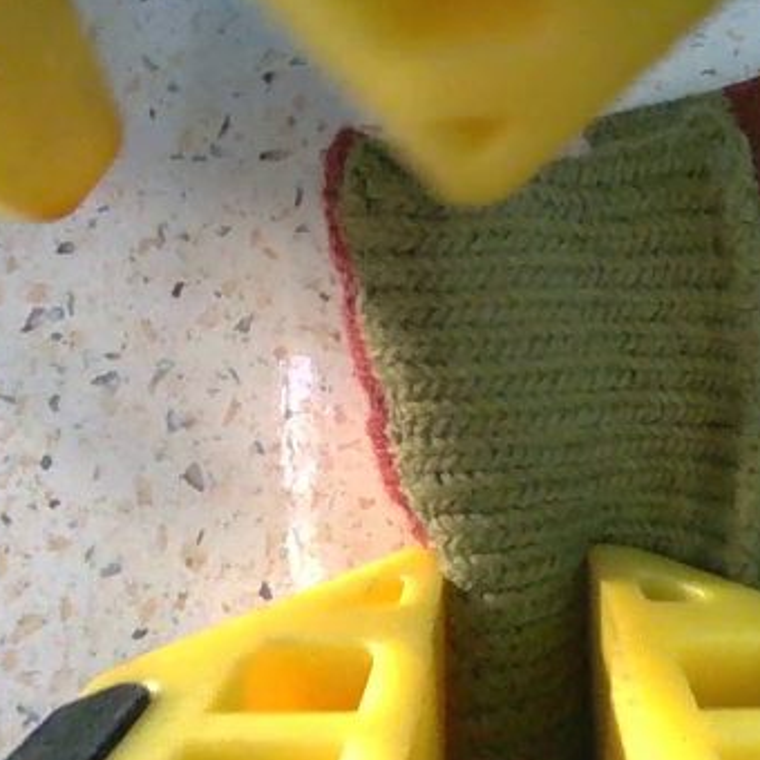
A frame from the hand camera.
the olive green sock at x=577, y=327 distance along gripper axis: 0.7 cm
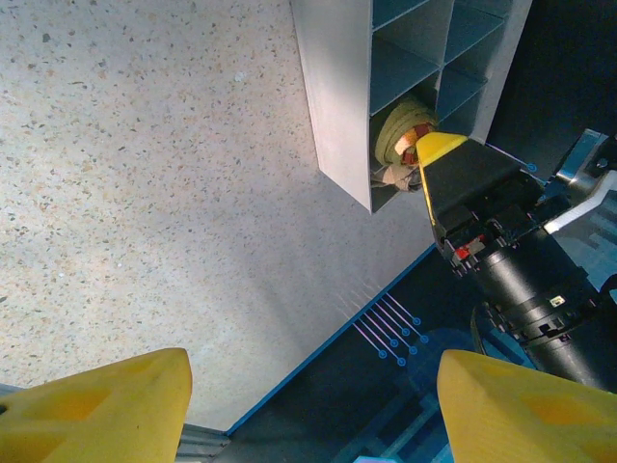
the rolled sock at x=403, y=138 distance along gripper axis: 22.0 cm
